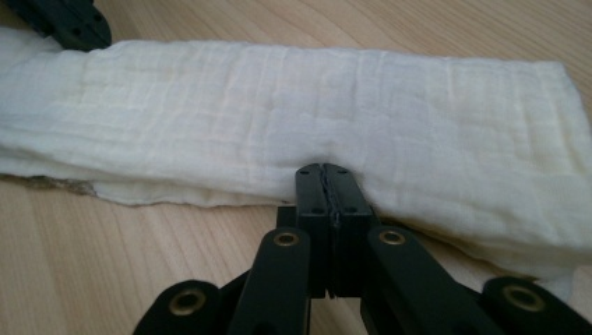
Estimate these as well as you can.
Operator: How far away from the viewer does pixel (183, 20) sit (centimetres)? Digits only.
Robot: 16.1
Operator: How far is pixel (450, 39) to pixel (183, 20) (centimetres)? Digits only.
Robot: 13.5
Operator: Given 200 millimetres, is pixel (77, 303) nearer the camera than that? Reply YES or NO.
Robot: YES
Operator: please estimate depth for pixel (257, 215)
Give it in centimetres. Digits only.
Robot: 9.7
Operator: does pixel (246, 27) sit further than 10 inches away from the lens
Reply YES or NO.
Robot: NO
